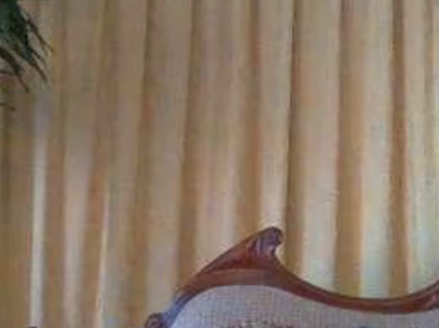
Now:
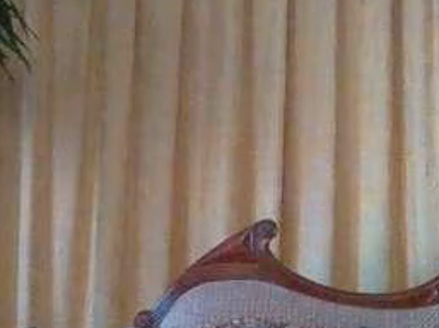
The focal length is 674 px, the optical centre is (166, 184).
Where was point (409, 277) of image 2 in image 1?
[409, 282]
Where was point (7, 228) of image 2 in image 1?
[21, 233]
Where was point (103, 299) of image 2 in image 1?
[113, 303]
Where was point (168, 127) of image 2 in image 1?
[177, 137]
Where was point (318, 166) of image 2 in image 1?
[322, 176]
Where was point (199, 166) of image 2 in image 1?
[206, 175]
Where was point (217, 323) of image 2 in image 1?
[226, 326]
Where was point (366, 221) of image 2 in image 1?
[368, 229]
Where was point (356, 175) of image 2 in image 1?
[358, 184]
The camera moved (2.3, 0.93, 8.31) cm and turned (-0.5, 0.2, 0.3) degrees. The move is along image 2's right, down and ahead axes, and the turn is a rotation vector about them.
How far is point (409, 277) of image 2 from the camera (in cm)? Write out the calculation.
Match in image 1: (409, 282)
Lens distortion: small
With the camera's turn undone = (409, 282) rotated by (0.5, -0.2, -0.3) degrees = (407, 275)
Shift in x = 407 - 409 = -2 px, too small to triangulate
Depth ≈ 220.2 cm
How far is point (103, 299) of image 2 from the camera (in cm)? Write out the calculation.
Match in image 1: (113, 303)
Lens distortion: small
With the camera's turn undone = (113, 303) rotated by (0.5, -0.2, -0.3) degrees = (111, 297)
Shift in x = 111 - 103 = 8 px, too small to triangulate
Depth ≈ 236.1 cm
